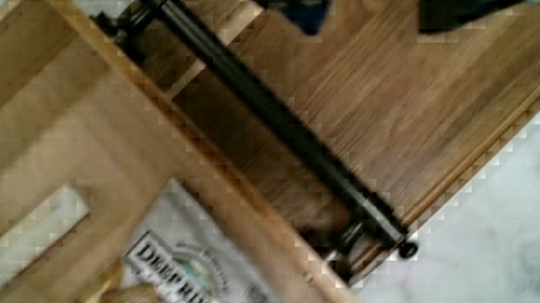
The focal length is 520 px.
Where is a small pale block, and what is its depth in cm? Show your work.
Position in the image: (19, 245)
Edge pixels: (6, 230), (33, 261)
Apparent span = √((33 - 6)² + (261 - 230)²) = 41 px
Actual span ≈ 3.1 cm
Distance from the camera = focal length · actual span / apparent span = 520 · 3.1 / 41 = 39.3 cm
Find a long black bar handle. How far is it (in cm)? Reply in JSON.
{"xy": [266, 109], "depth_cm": 37.6}
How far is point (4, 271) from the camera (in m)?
0.40
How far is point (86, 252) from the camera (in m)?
0.43
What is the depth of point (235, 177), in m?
0.35
